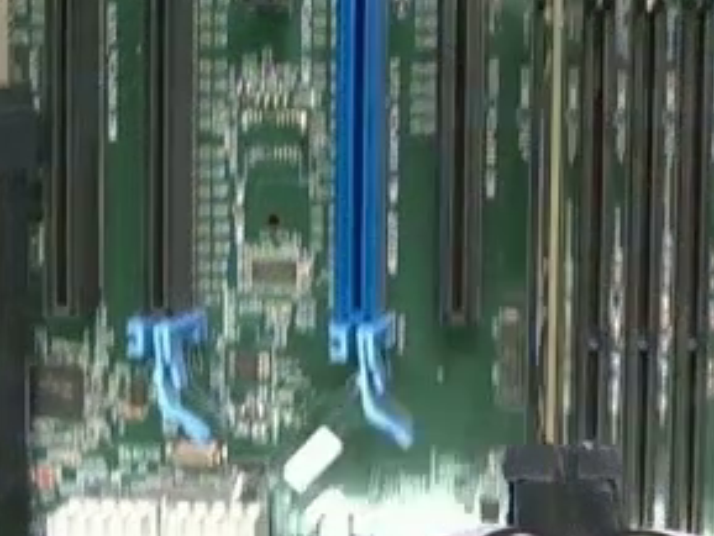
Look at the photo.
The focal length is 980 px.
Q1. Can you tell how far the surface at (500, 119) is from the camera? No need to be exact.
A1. 20 cm

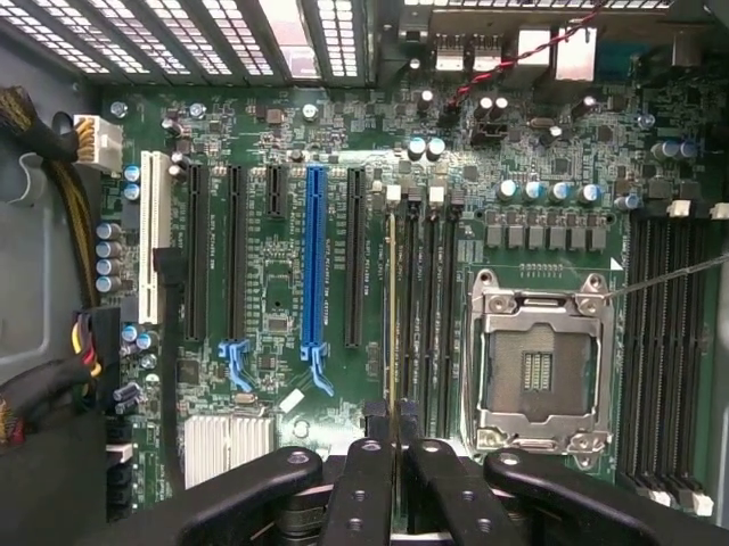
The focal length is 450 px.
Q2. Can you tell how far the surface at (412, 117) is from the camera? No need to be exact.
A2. 23 cm

